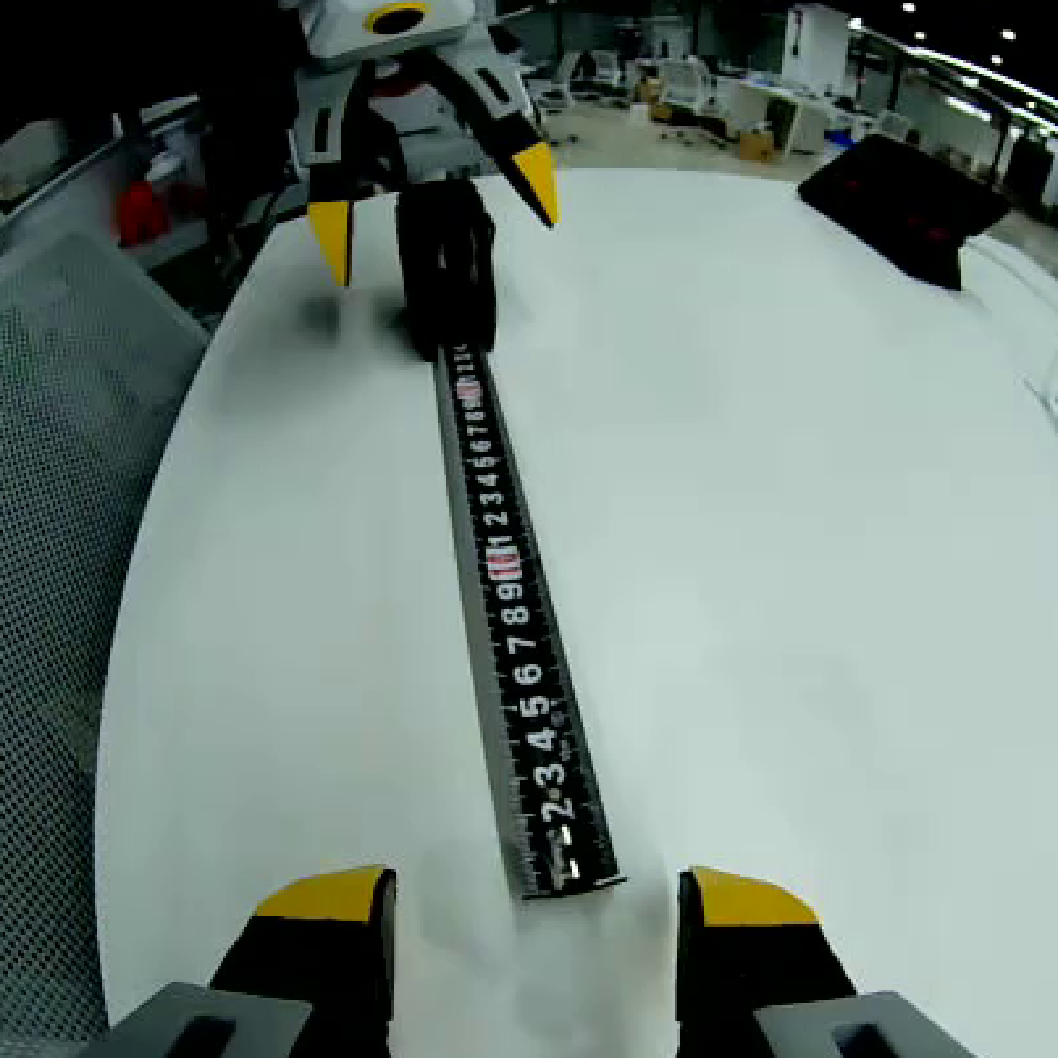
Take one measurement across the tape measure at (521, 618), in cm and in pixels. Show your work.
Actual size: about 2.9 cm
Edge pixels: (468, 632), (552, 611)
Size in pixels = sqrt((552 - 468)^2 + (632 - 611)^2) = 87 px
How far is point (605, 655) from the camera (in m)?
0.174
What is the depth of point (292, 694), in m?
0.169
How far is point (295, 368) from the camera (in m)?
0.272
